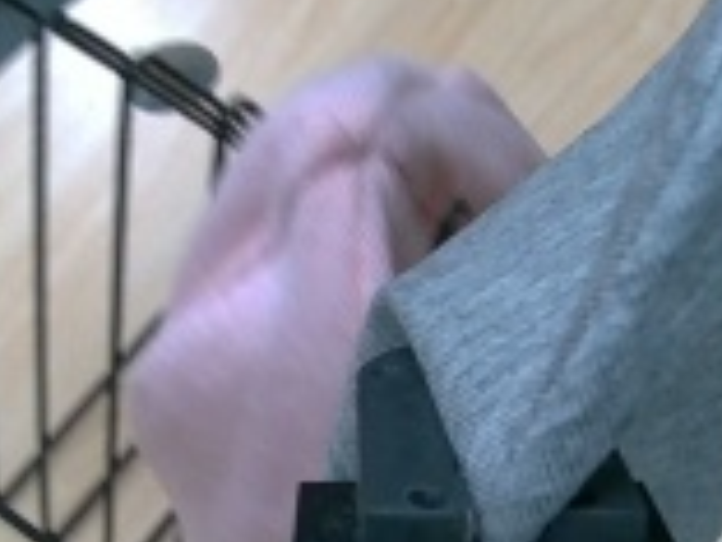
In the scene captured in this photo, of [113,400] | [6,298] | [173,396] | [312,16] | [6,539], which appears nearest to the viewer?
[173,396]

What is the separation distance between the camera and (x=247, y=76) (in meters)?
0.51

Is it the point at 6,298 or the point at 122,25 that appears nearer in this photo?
the point at 6,298

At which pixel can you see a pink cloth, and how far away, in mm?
(280, 321), 214 mm

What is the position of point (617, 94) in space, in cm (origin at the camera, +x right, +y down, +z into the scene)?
(11.9, -8.1, 47.7)

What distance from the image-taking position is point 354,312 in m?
0.20

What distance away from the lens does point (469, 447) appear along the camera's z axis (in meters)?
0.09

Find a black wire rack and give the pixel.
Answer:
(71, 321)

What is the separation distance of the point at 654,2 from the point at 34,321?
1.095 feet

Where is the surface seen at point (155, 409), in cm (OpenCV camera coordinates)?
(-5.0, 3.4, 24.3)

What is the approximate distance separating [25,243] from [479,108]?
281 millimetres

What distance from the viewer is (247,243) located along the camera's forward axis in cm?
22.4

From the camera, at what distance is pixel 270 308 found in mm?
215

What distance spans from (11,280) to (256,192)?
26.7 centimetres

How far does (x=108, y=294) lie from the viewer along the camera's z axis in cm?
43.9

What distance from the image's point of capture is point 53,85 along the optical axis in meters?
0.52

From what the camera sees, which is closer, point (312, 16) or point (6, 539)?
point (6, 539)

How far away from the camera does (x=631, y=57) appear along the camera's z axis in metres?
0.49

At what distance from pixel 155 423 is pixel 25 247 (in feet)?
0.80
